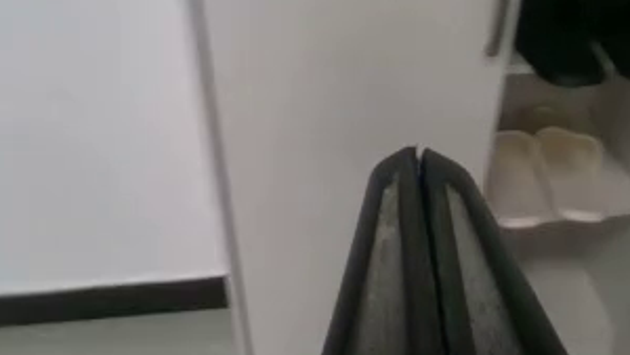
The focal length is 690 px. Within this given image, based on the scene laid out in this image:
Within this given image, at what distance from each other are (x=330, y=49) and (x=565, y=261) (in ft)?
1.917

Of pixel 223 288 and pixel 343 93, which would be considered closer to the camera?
pixel 343 93

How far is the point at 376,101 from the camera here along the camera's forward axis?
53.2cm

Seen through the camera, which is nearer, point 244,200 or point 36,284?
point 244,200

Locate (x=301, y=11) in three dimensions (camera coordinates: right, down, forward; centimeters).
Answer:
(-0.9, -11.3, 47.5)

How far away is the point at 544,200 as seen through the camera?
733mm

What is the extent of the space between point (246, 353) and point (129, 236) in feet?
1.016

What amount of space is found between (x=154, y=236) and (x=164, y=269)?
65 mm

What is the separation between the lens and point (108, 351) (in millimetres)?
986

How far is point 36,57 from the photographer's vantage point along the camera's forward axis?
76.1cm

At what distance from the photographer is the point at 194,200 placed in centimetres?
90.5

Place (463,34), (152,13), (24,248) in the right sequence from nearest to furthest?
(463,34), (152,13), (24,248)

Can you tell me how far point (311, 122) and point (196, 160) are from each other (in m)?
0.356

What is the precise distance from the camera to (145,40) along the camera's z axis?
760 mm

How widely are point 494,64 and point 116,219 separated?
575 mm

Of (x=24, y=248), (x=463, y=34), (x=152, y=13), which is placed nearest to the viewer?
(x=463, y=34)

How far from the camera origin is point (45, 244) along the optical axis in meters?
0.932

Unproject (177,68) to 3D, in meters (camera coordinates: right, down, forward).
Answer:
(-0.151, -0.120, 0.776)

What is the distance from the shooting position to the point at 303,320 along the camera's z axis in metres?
0.692

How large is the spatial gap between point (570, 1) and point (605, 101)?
20.9cm

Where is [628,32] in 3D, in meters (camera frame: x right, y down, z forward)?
(0.292, -0.135, 0.629)

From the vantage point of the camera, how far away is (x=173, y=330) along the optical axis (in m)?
1.011

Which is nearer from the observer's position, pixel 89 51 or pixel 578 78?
pixel 578 78
